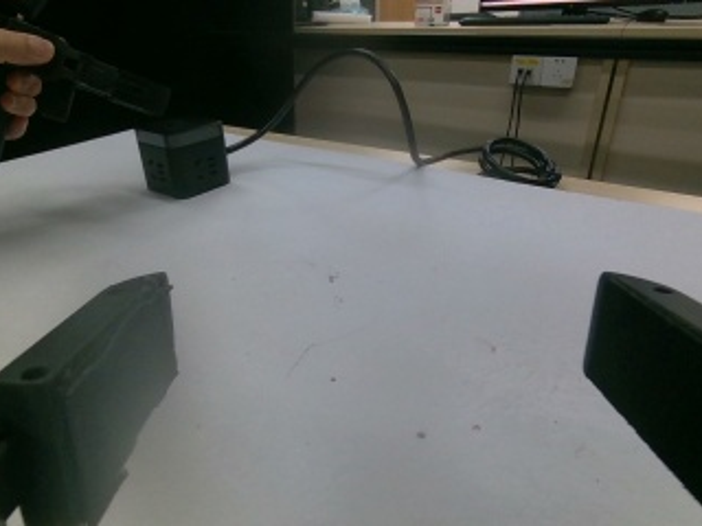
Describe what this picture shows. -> A mostly empty white table is seen between two dark gripper fingers, with a dark cube-shaped power strip and its cord toward the back and a hand holding a black object at the left.
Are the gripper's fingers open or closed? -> Wide open
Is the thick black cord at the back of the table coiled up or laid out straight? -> Part of it is coiled up in a loop near the table's edge.
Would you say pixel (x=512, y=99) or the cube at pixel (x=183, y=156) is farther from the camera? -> pixel (x=512, y=99)
